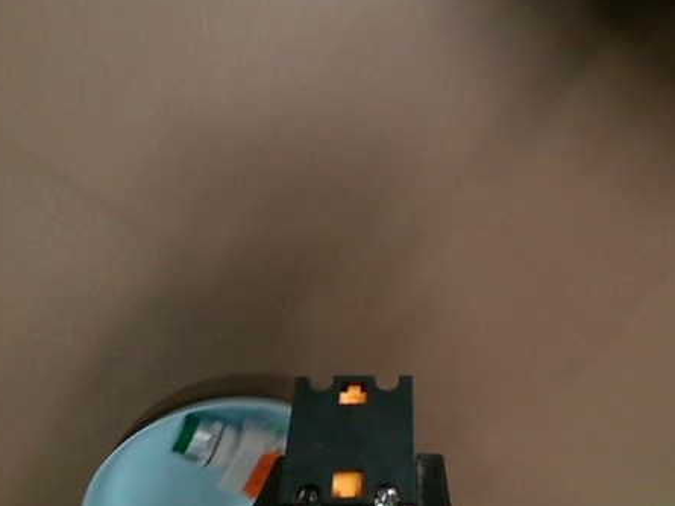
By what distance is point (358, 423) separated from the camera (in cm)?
13.5

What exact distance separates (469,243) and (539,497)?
8.57 inches

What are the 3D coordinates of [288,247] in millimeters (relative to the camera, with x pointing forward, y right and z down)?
(344, -27, -3)

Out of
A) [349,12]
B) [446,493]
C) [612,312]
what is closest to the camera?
[446,493]

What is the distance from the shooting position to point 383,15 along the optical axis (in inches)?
12.08

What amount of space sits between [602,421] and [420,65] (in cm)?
28.5

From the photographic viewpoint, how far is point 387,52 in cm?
31.3

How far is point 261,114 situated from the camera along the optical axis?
0.32m

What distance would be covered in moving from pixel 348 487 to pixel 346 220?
23.1 centimetres

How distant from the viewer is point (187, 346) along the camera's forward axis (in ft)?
1.18

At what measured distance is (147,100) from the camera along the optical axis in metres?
0.31

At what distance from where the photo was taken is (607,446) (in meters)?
0.42

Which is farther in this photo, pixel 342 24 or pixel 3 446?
pixel 3 446

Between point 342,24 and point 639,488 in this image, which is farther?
point 639,488

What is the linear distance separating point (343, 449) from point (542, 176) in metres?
0.26

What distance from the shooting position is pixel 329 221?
1.120ft

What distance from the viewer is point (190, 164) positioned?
0.32m

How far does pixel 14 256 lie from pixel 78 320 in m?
0.05

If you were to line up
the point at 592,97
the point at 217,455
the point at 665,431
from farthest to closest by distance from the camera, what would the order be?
the point at 665,431 → the point at 217,455 → the point at 592,97

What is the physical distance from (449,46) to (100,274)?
230mm

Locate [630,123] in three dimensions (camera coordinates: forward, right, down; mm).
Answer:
(336, 175, -78)

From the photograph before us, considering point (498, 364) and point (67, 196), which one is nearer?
point (67, 196)

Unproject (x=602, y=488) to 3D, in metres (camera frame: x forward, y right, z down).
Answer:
(0.430, 0.205, 0.183)
